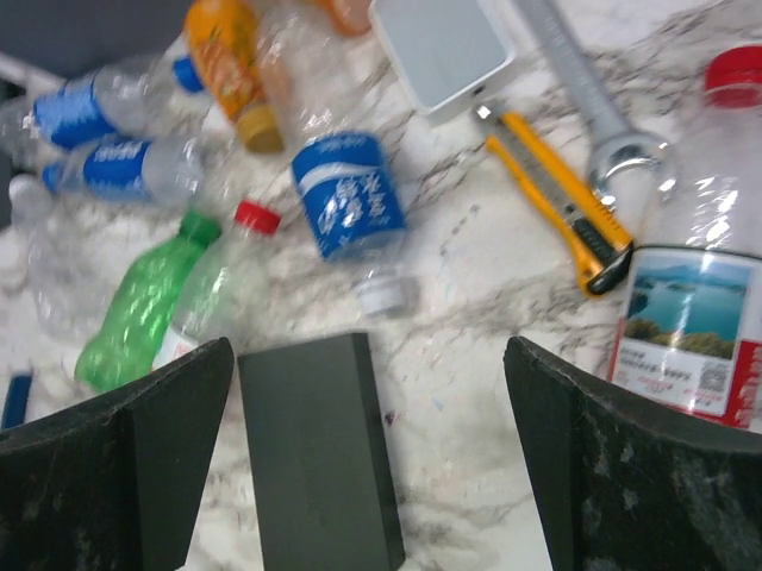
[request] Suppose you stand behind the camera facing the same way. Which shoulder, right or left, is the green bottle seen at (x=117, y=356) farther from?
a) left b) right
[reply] b)
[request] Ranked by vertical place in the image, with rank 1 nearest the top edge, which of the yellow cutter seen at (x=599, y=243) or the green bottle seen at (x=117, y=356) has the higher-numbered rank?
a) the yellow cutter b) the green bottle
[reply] b)
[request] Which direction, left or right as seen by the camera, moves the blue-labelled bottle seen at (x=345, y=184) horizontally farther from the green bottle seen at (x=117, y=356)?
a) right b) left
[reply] a)
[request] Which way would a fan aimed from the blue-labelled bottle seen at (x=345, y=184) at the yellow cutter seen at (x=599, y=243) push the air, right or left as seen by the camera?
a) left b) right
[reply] b)
